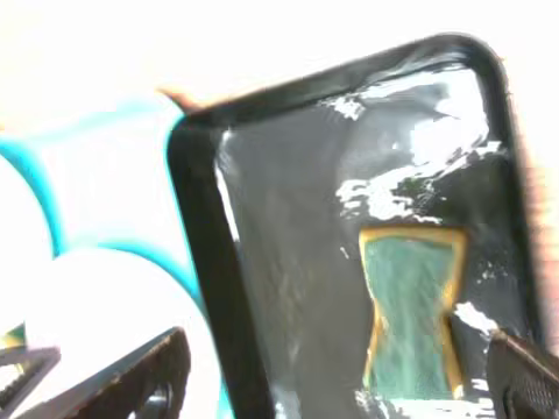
Prompt: Which way should I jog the tool to line it up with the black tray at (x=302, y=146), left or right?
Options: right | left
Response: left

Prompt: In this camera frame, is the black tray at (x=302, y=146) above or below where the gripper is pointing, i.e. should it move up or down?
Options: up | down
Response: up

Prompt: how far is the black tray at (x=302, y=146) in front of gripper along the direction its pointing
Options: 93 mm | 149 mm
Response: 149 mm

